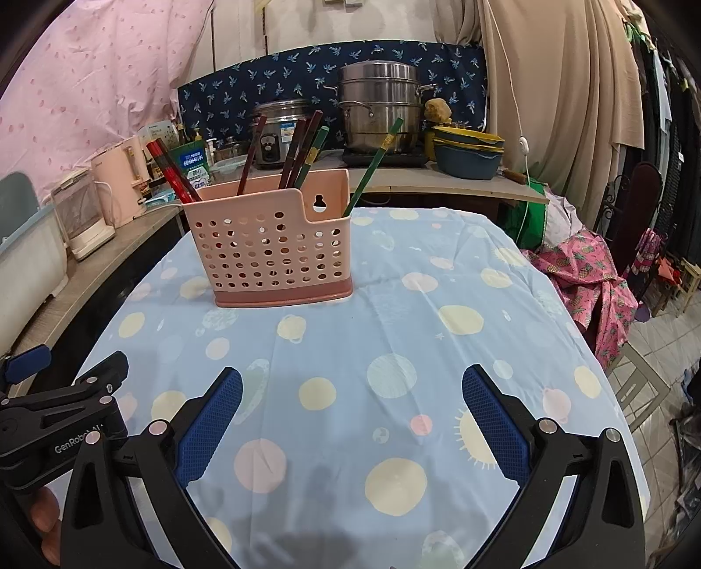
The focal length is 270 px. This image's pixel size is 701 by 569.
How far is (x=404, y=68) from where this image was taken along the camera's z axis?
62.9 cm

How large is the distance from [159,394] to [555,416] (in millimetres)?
397

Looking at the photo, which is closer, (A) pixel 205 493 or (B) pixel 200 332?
(A) pixel 205 493

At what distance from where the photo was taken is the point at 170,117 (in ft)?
3.055

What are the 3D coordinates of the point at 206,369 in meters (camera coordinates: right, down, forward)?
(-0.152, 0.088, 0.247)

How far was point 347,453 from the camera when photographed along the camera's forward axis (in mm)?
182

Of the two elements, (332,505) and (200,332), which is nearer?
(332,505)

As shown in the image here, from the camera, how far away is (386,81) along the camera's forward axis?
642mm

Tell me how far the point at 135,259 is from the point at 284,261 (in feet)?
1.873

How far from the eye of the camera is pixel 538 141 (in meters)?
0.863

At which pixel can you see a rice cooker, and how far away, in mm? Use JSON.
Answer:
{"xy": [276, 131], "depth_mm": 809}

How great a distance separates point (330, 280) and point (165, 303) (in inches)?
9.84

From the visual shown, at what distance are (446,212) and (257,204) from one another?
0.446 m

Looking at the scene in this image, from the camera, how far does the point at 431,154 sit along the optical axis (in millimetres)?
898

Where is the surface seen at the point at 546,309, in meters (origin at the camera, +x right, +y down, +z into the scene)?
(0.265, 0.031, 0.296)

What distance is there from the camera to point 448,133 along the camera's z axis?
661 millimetres

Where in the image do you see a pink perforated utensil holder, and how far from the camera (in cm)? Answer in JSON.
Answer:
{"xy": [272, 245], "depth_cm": 28.0}

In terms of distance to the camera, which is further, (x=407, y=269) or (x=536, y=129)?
(x=536, y=129)

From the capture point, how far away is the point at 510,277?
358mm

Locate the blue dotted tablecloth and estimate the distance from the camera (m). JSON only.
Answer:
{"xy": [395, 333], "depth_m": 0.281}
